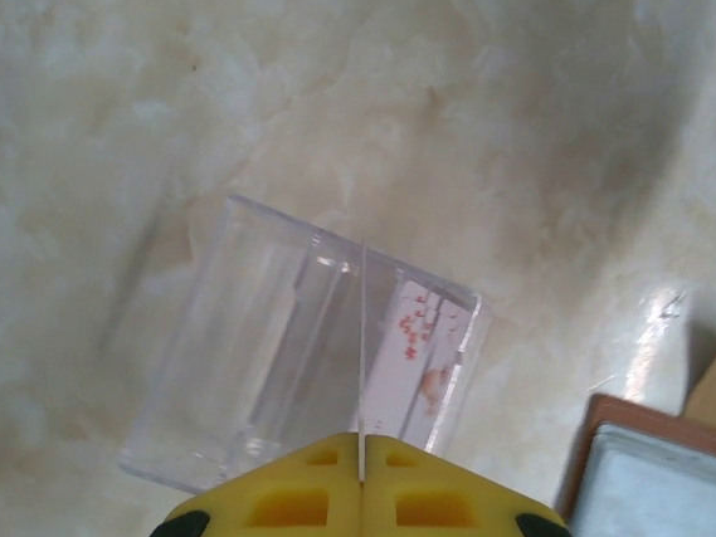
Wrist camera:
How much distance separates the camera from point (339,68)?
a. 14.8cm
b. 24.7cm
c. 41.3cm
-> b
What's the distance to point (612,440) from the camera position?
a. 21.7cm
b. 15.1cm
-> a
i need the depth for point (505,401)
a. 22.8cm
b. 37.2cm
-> a
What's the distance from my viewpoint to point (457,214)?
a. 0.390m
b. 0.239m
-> b
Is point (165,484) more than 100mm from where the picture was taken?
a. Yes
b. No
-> a
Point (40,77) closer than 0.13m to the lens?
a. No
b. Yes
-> a
